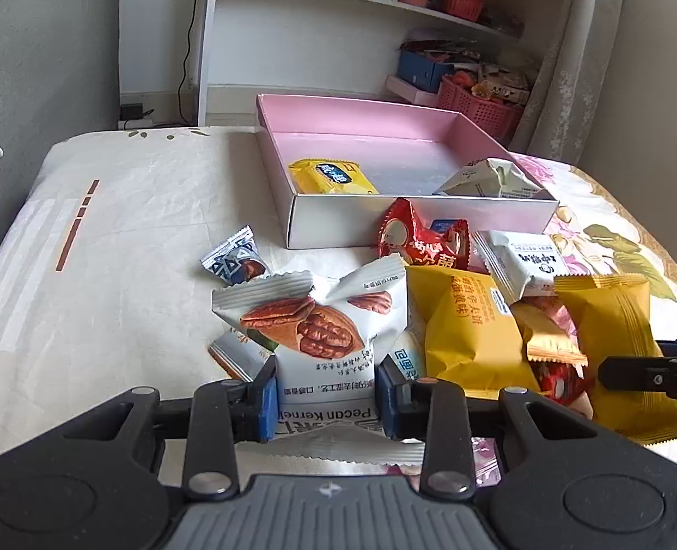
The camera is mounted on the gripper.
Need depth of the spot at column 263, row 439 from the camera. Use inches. Around 4 inches.
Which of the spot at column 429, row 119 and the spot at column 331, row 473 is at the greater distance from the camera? The spot at column 429, row 119.
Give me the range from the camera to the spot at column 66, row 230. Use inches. Around 10 inches.
